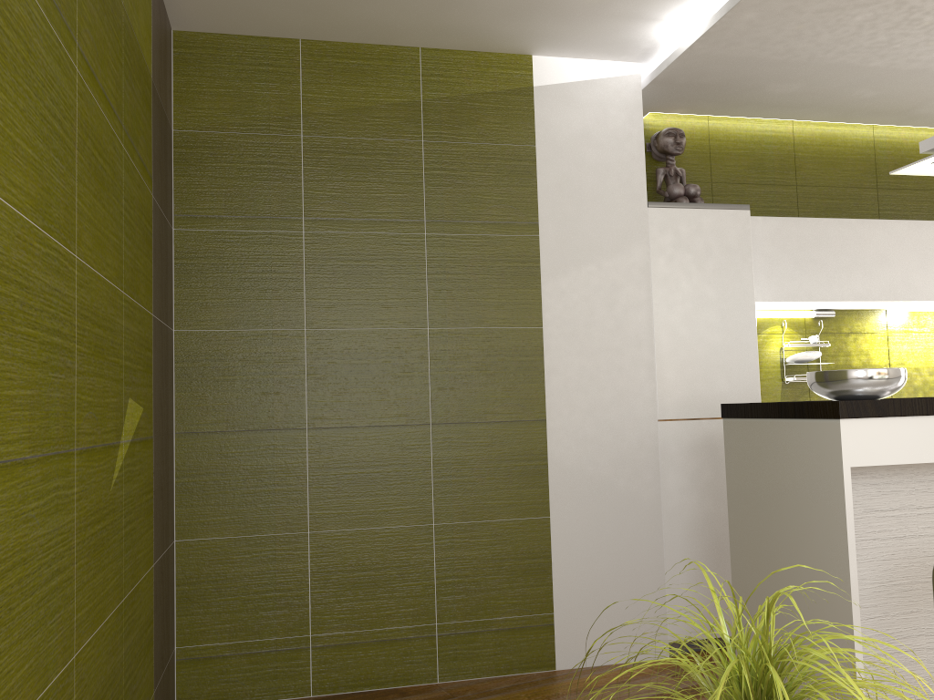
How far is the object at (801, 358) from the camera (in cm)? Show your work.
Opposite edges: (784, 359), (821, 356)
Physical size ≈ 19.6 cm
Size in the image = √((821 - 784)² + (359 - 356)²) = 37 px
Focal length ≈ 810 px
Distance = focal length × physical size / size in the image = 810 × 19.6 / 37 = 429.1 cm
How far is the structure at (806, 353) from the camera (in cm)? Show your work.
Opposite edges: (785, 319), (785, 384)
Physical size ≈ 34.8 cm
Size in the image = 384 - 319 = 65 px
Distance = focal length × physical size / size in the image = 810 × 34.8 / 65 = 433.7 cm
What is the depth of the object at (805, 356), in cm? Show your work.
Opposite edges: (784, 359), (821, 356)
Physical size ≈ 19.6 cm
Size in the image = √((821 - 784)² + (359 - 356)²) = 37 px
Distance = focal length × physical size / size in the image = 810 × 19.6 / 37 = 429.1 cm
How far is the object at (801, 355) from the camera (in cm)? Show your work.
Opposite edges: (788, 356), (821, 356)
Physical size ≈ 17.6 cm
Size in the image = 821 - 788 = 33 px
Distance = focal length × physical size / size in the image = 810 × 17.6 / 33 = 432.0 cm
